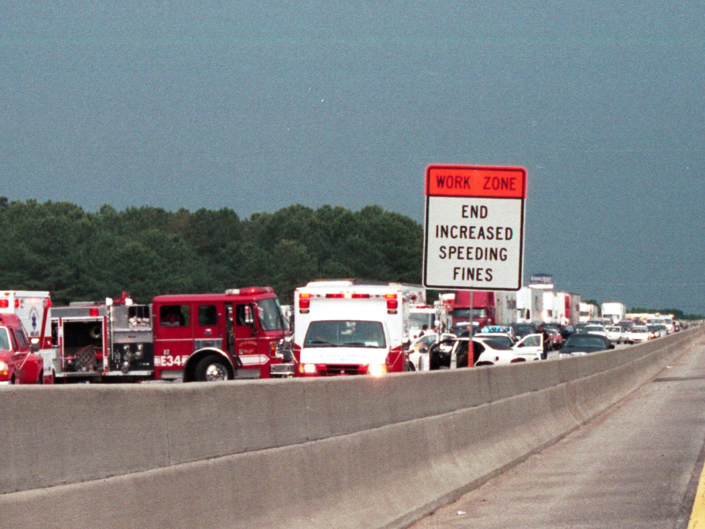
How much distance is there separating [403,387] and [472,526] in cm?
204

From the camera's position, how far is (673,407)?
3753 centimetres

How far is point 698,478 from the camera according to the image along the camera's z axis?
18933 millimetres

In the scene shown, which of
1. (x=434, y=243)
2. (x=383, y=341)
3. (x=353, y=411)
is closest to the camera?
(x=353, y=411)

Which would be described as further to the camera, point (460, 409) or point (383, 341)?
point (383, 341)

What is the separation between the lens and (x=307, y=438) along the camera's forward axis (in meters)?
12.3

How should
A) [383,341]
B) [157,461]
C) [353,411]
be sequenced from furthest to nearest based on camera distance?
[383,341]
[353,411]
[157,461]

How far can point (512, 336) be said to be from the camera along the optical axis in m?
77.6

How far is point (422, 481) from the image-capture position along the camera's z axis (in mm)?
16222

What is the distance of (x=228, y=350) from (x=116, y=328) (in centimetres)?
509

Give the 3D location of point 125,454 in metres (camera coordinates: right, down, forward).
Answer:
(-1.16, 0.98, 8.69)

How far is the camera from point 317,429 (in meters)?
12.7

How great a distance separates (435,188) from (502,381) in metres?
3.16

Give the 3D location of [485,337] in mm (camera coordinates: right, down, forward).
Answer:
(5888, 3259, 76323)

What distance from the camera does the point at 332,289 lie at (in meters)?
43.2

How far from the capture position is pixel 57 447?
785cm

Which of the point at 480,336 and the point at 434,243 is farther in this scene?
the point at 480,336

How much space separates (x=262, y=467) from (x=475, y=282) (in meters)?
13.7

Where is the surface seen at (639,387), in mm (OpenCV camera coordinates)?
(8305, 3584, 50265)

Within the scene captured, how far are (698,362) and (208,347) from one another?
40.6 metres

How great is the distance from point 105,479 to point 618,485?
34.9 ft

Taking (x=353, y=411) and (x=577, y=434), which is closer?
(x=353, y=411)

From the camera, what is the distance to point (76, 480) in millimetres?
8023
